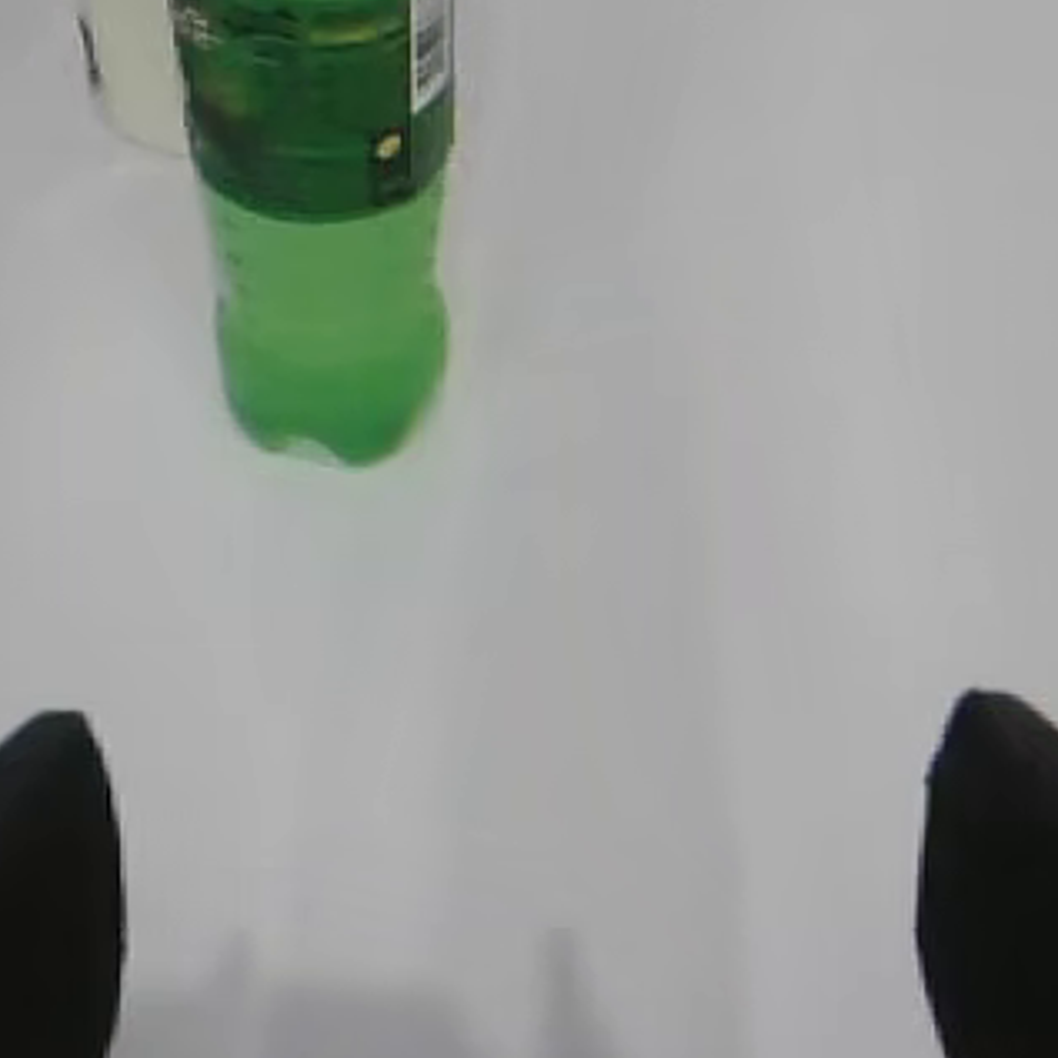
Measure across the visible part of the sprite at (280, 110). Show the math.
Actual span ≈ 5.6 cm
Opposite edges: (185, 110), (455, 110)
Span in pixels = 455 - 185 = 270 px
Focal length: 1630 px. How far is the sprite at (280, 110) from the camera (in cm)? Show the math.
Depth = focal length · actual span / span in pixels = 1630 · 5.6 / 270 = 33.8 cm
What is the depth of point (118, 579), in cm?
38.7
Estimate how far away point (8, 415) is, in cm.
41.5
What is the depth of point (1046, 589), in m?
0.404
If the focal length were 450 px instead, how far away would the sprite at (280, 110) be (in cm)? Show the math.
Depth = focal length · actual span / span in pixels = 450 · 5.6 / 270 = 9.3 cm
